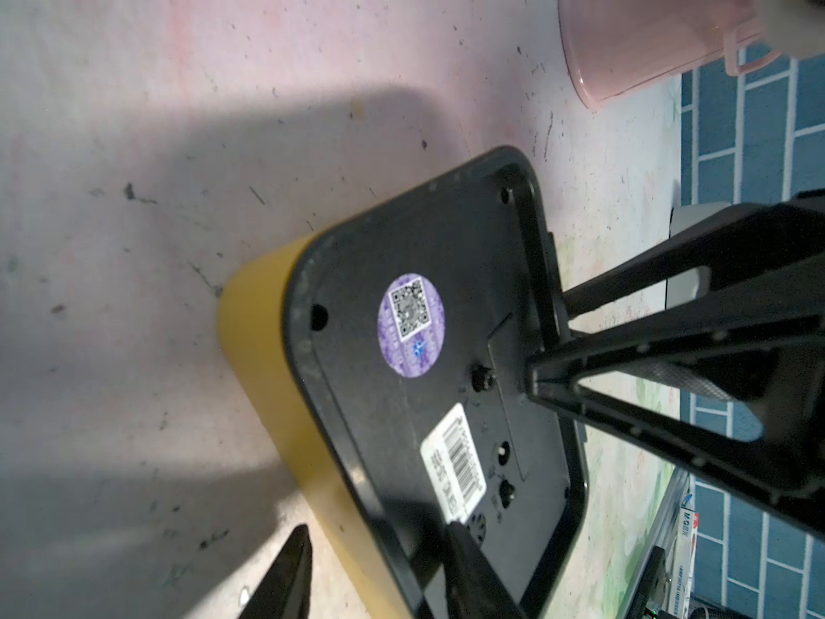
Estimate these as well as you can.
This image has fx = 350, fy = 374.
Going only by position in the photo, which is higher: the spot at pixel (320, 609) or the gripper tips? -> In the photo, the gripper tips appear higher than the spot at pixel (320, 609).
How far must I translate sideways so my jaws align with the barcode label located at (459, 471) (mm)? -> Laterally, the barcode label located at (459, 471) lies away from the gripper tips by 22 millimeters to the right.
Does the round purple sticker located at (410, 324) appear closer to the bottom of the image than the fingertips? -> No.
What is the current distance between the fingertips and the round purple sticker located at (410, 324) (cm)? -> The distance separating the round purple sticker located at (410, 324) from the fingertips is 5.3 centimeters.
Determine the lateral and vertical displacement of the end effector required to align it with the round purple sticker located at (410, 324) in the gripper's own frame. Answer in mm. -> To center the round purple sticker located at (410, 324) on the tool axis, the gripper moves 8 millimeters to the right and 51 millimeters up.
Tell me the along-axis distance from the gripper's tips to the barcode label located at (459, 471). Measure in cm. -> Only counting the approach direction, the barcode label located at (459, 471) is forward of the fingertip plane by 0.7 centimeters.
